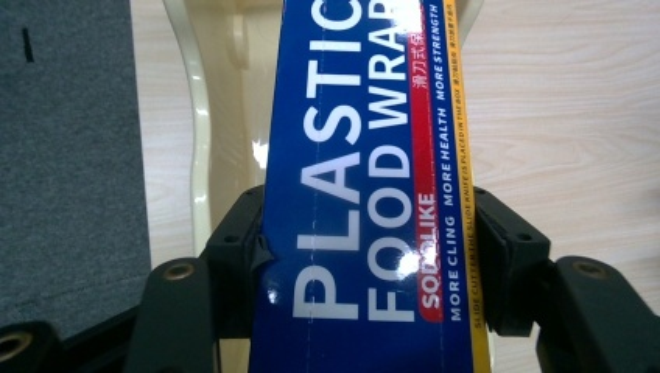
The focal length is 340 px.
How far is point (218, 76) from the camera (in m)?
0.242
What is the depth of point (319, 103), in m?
0.094
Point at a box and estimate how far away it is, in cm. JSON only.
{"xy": [369, 306], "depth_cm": 7.7}
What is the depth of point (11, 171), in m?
0.946
